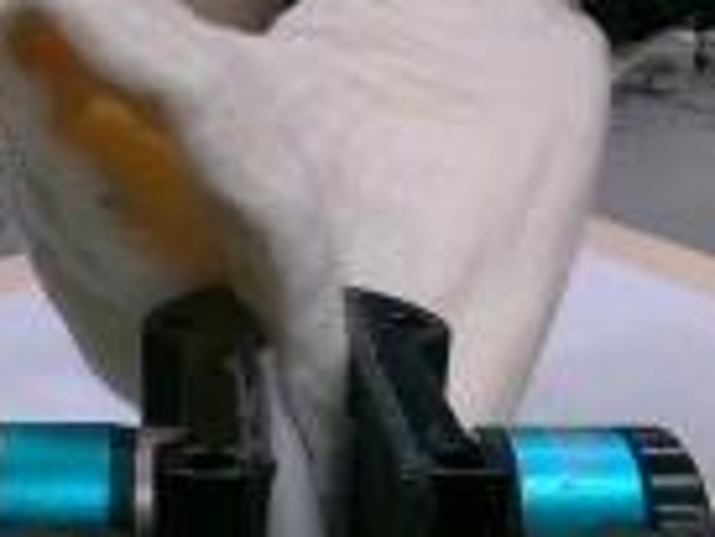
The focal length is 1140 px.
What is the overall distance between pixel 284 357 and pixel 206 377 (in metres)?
0.011

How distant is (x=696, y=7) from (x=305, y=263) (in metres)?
0.243

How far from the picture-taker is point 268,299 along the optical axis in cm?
10.1

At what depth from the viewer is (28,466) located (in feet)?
0.261

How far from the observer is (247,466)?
0.079 metres

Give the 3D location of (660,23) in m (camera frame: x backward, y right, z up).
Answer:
(-0.326, 0.079, 0.065)

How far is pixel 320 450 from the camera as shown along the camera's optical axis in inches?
3.75

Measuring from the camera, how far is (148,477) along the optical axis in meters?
0.080

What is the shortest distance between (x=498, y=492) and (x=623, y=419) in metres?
0.418

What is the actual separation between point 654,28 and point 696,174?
286.9 cm

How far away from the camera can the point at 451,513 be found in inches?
3.12

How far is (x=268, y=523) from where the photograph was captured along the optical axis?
8.2cm

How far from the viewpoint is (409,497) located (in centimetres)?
8.0

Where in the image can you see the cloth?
(373,153)

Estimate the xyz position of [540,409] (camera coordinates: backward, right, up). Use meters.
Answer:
(-0.484, 0.073, -0.059)
